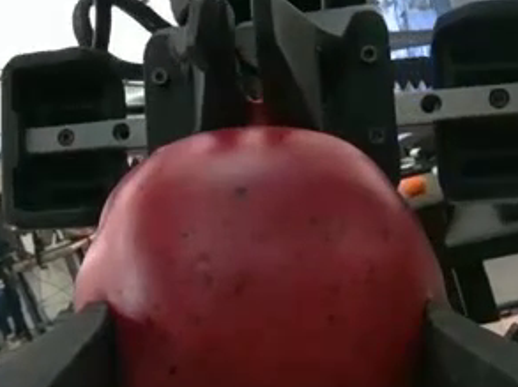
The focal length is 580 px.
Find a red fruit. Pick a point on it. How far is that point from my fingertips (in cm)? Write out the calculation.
Where the fingertips would meet: pixel (264, 328), depth ≈ 11.0 cm
Red fruit: pixel (260, 267), depth ≈ 9.5 cm
Forward = object depth - fingertip depth = 9.5 - 11.0 = -1.5 cm
Right of the fingertips ≈ -0.2 cm
Down from the fingertips ≈ -1.2 cm
Total distance = √(forward² + right² + down²) = √((-1.5)² + (-0.2)² + (-1.2)²) = 1.9 cm
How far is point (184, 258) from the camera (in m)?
0.097
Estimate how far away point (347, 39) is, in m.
0.186
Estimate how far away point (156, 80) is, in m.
0.178
